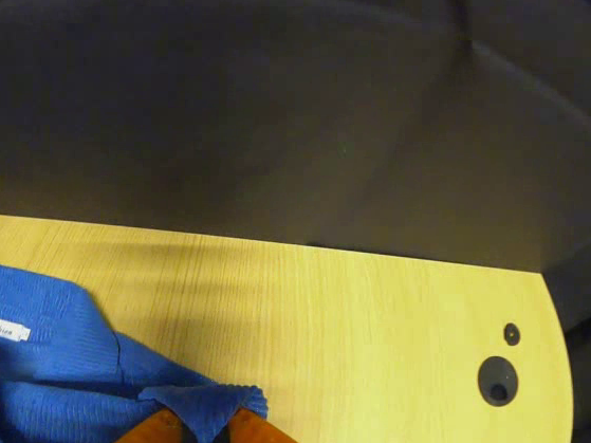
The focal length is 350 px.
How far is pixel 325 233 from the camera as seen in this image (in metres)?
0.285

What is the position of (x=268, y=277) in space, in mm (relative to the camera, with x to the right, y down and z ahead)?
(-21, 51, 269)

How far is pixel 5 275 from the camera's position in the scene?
20.2 cm

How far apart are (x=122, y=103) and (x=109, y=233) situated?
154 millimetres

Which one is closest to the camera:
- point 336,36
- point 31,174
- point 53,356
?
point 336,36

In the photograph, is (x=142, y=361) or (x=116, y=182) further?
(x=116, y=182)

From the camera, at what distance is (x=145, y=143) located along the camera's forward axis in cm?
19.5

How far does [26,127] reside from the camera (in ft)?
0.547

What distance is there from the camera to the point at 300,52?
0.489 feet

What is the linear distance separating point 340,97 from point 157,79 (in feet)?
0.318

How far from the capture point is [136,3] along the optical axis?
0.380 feet

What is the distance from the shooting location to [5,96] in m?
0.142

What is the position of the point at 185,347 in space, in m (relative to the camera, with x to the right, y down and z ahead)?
(-0.072, 0.099, 0.211)

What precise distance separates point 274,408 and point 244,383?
0.094 ft

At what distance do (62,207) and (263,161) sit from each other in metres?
0.187

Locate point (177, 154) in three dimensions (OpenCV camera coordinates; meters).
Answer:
(-0.073, -0.050, 0.206)

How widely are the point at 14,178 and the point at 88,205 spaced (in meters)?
0.073

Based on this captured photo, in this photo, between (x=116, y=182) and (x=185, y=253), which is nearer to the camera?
(x=116, y=182)

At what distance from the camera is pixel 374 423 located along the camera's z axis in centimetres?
19.5

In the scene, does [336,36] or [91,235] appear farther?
[91,235]

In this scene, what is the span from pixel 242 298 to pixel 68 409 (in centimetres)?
15.5

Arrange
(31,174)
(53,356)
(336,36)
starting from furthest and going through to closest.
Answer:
(31,174) > (53,356) > (336,36)

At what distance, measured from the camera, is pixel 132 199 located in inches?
9.58
